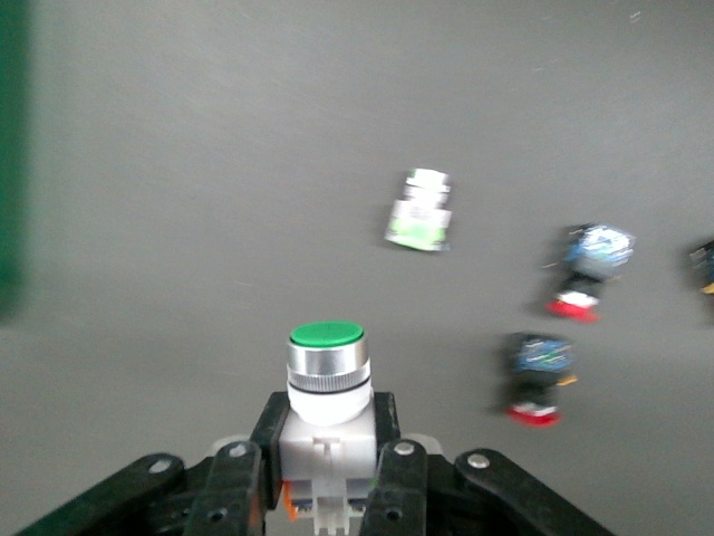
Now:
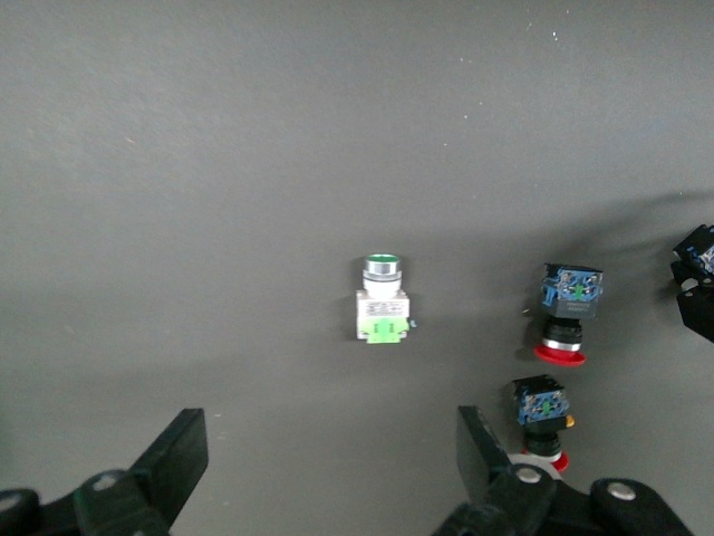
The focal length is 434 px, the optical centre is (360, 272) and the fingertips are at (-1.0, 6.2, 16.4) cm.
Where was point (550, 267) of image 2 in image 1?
[583, 227]
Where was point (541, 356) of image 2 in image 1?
[554, 310]
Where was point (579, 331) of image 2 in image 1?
[596, 291]
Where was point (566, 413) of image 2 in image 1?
[568, 369]
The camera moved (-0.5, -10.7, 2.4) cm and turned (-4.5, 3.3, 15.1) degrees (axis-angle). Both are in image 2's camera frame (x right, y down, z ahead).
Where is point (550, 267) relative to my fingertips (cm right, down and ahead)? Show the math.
Same point in image 1: (583, 227)
Lens distortion: small
Without the rotation = (583, 227) rotated by (4.5, -3.3, -15.1) degrees = (532, 141)
Parallax in y = 141 - 267 = -126 px
Pixels from centre = 141 - 272 = -131 px
Depth = (focal length × move down - pixels from centre × move ahead) / parallax = (434 × (-10.7) - (-131) × 2.4) / (-126) = (-4643.8 - (-314.4)) / (-126) = -4329.4 / (-126) = 34.4 cm
Right of the camera = (x - centre x) × depth / focal length = (550 - 360) × 34.4 / 434 = 15.1 cm
Down from the camera = (y - centre y) × depth / focal length = (267 - 272) × 34.4 / 434 = -0.4 cm
Offset = (right, down, depth) - fingertips = (15.1, -0.4, 34.4) - (-1.0, 6.2, 16.4) = (16.1, -6.6, 18.0) cm
Would the fingertips close on that exact spot? no
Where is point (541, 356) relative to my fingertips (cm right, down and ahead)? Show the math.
Same point in image 1: (554, 310)
Lens distortion: small
Without the rotation = (554, 310) rotated by (4.5, -3.3, -15.1) degrees = (524, 228)
Parallax in y = 228 - 356 = -128 px
Pixels from centre = 228 - 272 = -44 px
Depth = (focal length × move down - pixels from centre × move ahead) / parallax = (434 × (-10.7) - (-44) × 2.4) / (-128) = (-4643.8 - (-105.6)) / (-128) = -4538.2 / (-128) = 35.5 cm
Right of the camera = (x - centre x) × depth / focal length = (541 - 360) × 35.5 / 434 = 14.8 cm
Down from the camera = (y - centre y) × depth / focal length = (356 - 272) × 35.5 / 434 = 6.9 cm
Offset = (right, down, depth) - fingertips = (14.8, 6.9, 35.5) - (-1.0, 6.2, 16.4) = (15.8, 0.7, 19.1) cm
Would the fingertips close on that exact spot? no
